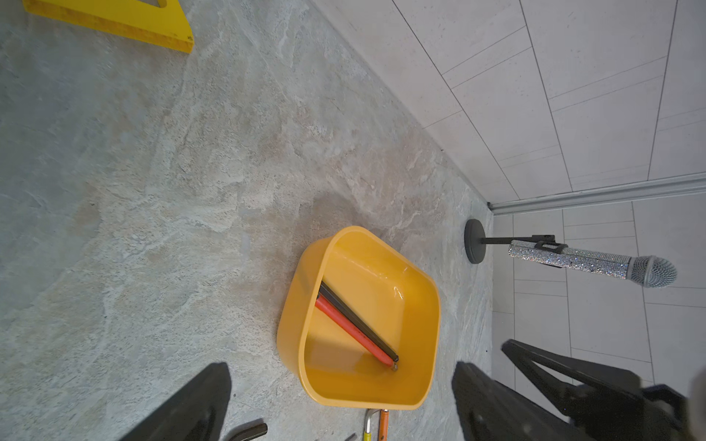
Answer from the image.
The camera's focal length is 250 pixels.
Question: Should the hand be moved left or right to match up with the yellow triangular bracket?
A) left B) right
Answer: A)

Question: Tell me how much farther the gripper must advance to line up with the yellow triangular bracket.
A) 167 mm B) 76 mm
Answer: A)

